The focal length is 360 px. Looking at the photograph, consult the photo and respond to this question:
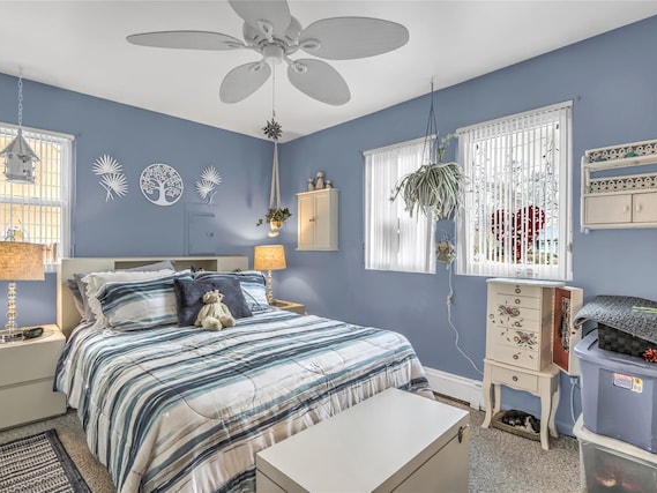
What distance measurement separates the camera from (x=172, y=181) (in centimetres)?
379

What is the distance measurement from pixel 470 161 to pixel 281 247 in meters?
2.26

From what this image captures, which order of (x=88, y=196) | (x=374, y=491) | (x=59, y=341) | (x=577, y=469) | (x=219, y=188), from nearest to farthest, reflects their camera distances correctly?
(x=374, y=491) < (x=577, y=469) < (x=59, y=341) < (x=88, y=196) < (x=219, y=188)

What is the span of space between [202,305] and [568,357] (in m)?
2.50

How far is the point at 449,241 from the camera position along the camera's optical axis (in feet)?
10.2

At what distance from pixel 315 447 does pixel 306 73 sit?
1.86 meters

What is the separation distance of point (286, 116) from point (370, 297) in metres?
2.06

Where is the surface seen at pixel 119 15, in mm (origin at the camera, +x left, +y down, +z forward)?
(1231, -1359, 2147)

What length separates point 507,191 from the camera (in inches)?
109

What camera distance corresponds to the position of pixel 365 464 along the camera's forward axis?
138 centimetres

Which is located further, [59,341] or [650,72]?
[59,341]

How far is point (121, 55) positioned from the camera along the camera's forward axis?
8.53 ft

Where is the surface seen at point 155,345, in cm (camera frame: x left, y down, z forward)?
(101, 58, 213)

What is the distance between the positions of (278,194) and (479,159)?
244 centimetres

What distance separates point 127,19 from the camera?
7.15ft

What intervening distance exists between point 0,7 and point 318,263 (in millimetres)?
3233

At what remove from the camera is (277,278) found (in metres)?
4.78

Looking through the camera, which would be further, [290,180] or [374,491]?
[290,180]

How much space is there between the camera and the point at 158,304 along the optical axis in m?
2.65

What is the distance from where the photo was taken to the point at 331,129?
13.5ft

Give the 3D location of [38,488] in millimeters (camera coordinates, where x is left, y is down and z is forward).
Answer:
(1520, 1272, 1912)

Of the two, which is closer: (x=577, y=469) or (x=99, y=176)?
(x=577, y=469)

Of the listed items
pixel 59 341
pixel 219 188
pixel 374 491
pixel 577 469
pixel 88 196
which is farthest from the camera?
pixel 219 188
